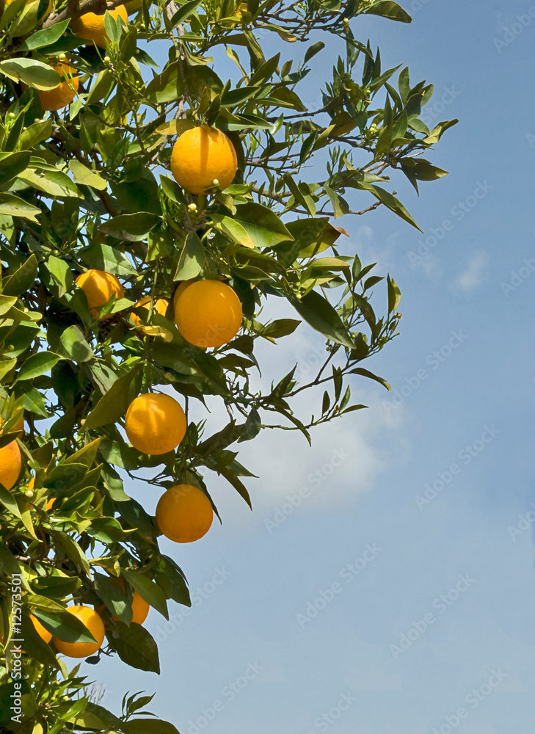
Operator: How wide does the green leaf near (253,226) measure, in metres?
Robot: Roughly 0.049 metres.
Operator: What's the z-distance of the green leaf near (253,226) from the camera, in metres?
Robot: Roughly 1.334 metres from the viewpoint.
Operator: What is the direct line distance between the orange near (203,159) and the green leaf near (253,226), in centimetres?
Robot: Estimated: 11.4 centimetres.
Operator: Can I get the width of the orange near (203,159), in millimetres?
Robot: Somewhere near 71 millimetres.
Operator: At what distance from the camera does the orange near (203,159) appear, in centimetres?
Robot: That's 125.5 centimetres.
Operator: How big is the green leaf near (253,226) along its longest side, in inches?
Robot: It measures roughly 3.6 inches.
